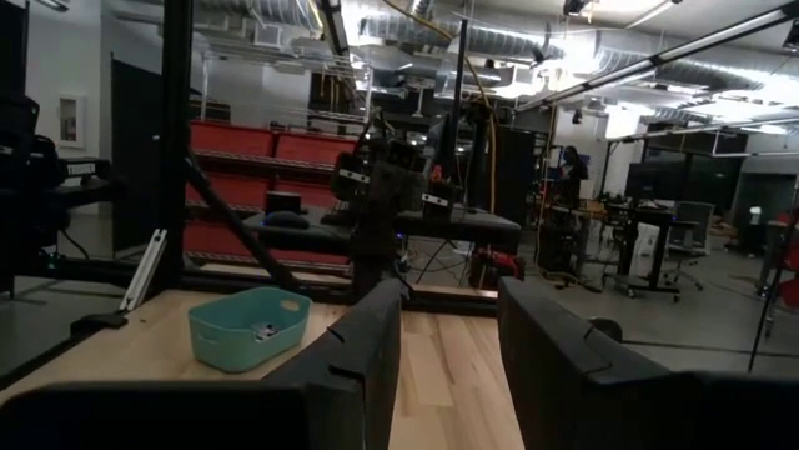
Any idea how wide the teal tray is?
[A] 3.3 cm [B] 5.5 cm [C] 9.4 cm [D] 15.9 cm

D

